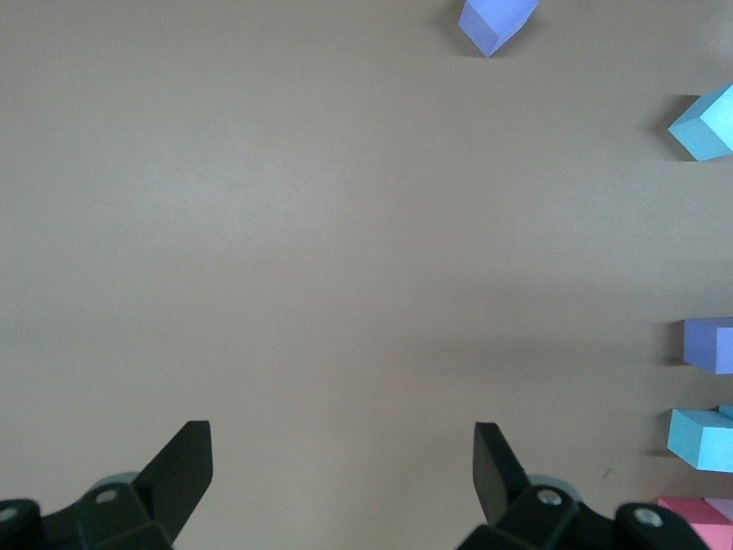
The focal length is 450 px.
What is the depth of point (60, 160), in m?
0.60
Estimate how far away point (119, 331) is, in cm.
62.0
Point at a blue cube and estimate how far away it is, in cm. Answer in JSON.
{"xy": [703, 128], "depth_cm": 53.3}
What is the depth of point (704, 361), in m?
0.57
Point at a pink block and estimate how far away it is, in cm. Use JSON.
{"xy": [714, 527], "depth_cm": 57.8}
